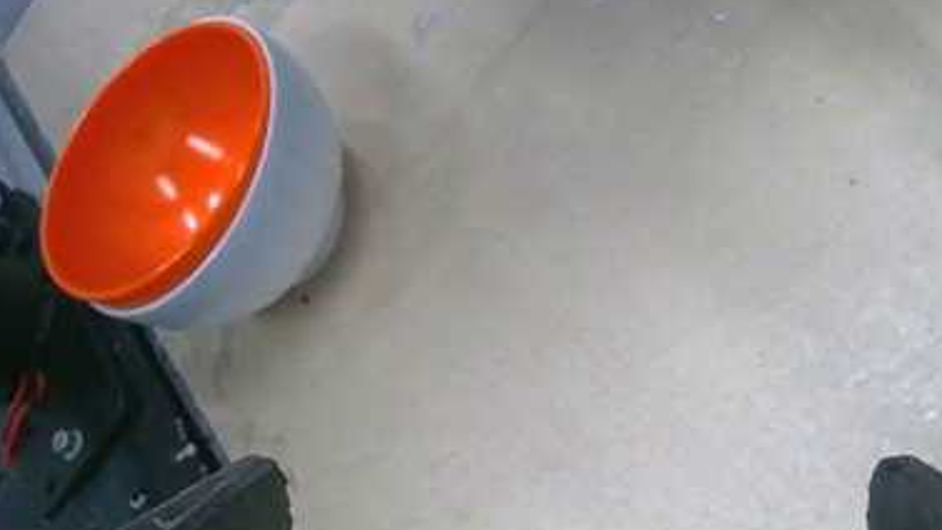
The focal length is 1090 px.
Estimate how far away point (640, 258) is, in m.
0.342
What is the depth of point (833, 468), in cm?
28.6
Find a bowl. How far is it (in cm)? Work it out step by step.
Position in the image: (153, 211)
Edges: (86, 300), (309, 78)
Size in pixels = sqrt((309 - 86)^2 + (300 - 78)^2) = 315 px
True size: about 11.6 cm
Distance = focal length * true size / size in pixels = 1090 * 11.6 / 315 = 40.1 cm
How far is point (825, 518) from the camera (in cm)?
28.3
